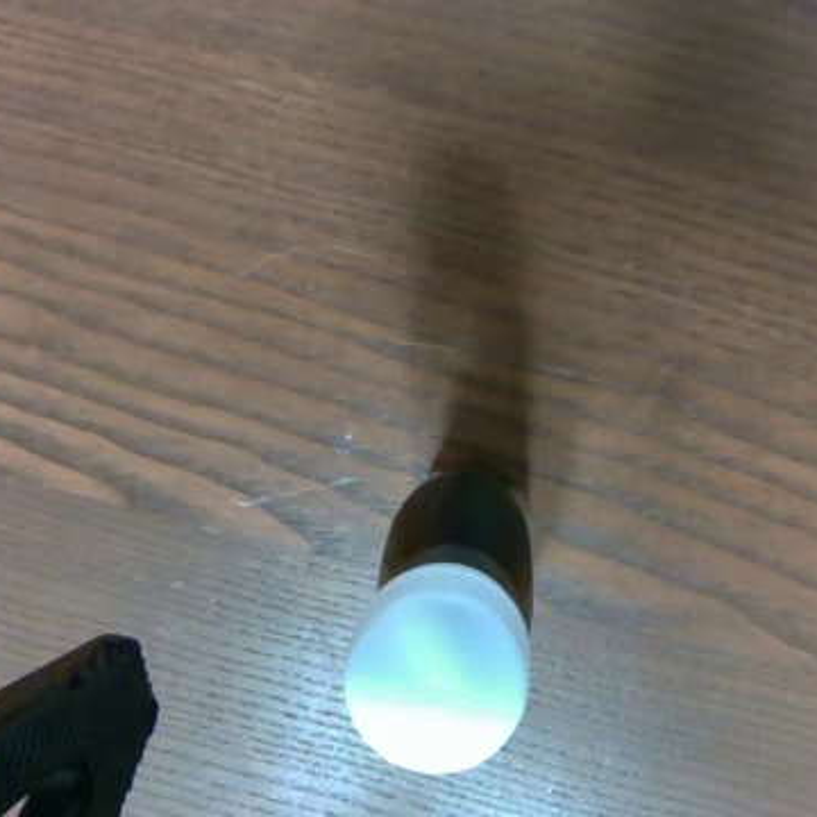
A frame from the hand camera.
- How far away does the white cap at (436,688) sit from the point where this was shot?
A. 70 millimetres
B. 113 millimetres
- B
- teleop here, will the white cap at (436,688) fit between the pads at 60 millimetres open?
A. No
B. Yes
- B
